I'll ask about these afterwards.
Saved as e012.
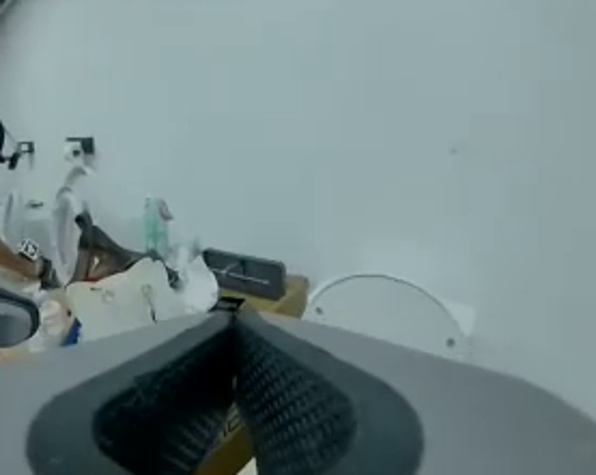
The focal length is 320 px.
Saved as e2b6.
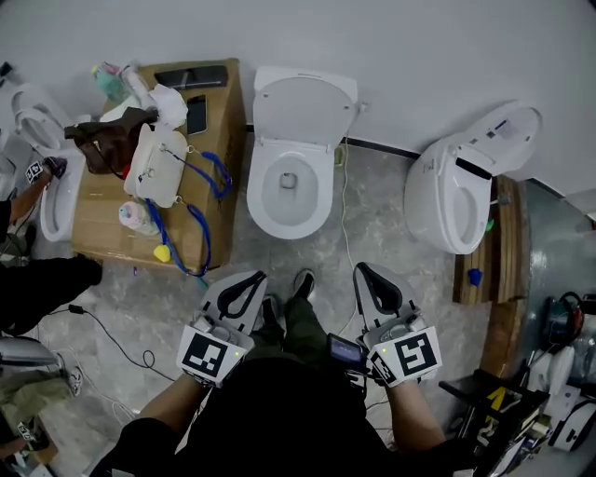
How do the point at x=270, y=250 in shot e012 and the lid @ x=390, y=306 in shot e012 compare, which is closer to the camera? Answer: lid @ x=390, y=306 in shot e012
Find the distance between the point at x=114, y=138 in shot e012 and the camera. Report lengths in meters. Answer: 1.363
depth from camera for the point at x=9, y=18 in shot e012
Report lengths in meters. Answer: 1.915
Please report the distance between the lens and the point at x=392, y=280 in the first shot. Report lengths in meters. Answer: 0.655
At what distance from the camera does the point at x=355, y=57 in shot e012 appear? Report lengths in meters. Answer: 0.748
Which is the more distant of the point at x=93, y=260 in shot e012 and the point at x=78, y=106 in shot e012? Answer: point at x=78, y=106 in shot e012
